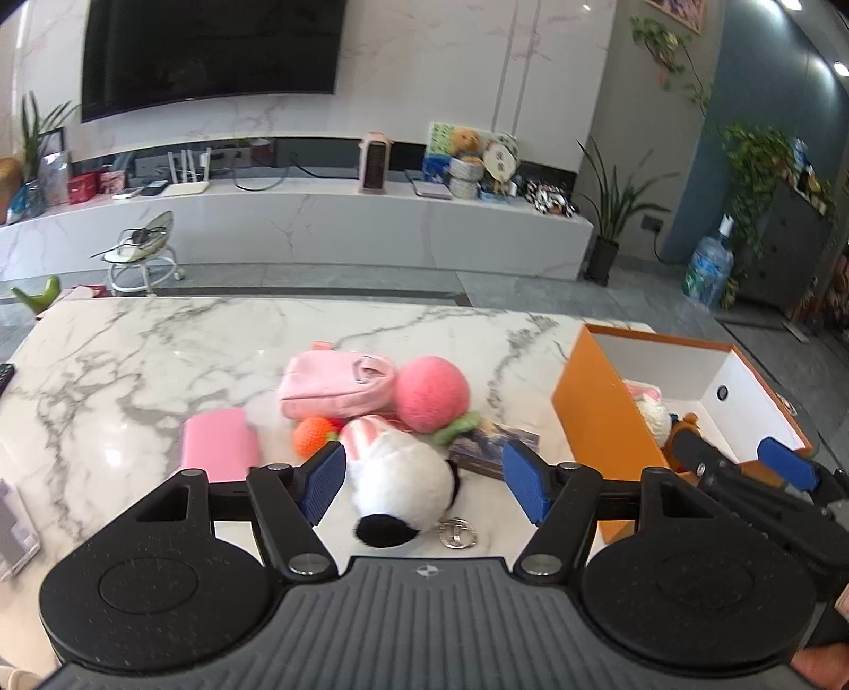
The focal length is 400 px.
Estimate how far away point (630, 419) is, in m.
0.33
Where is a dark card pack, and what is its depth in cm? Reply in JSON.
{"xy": [491, 446], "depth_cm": 39.1}
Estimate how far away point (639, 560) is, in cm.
5.5
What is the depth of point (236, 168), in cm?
146.5
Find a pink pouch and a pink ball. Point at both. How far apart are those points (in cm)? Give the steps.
Pink pouch: pixel (332, 388), depth ≈ 38.7 cm
Pink ball: pixel (433, 393), depth ≈ 37.8 cm
Offset in the image plane ≈ 10.0 cm
Depth offset = 38.7 - 37.8 = 0.9 cm
Distance = √(offset in the image plane² + depth offset²) = √(10.0² + 0.9²) = 10.0 cm
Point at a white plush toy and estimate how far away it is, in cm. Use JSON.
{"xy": [396, 481], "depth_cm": 29.2}
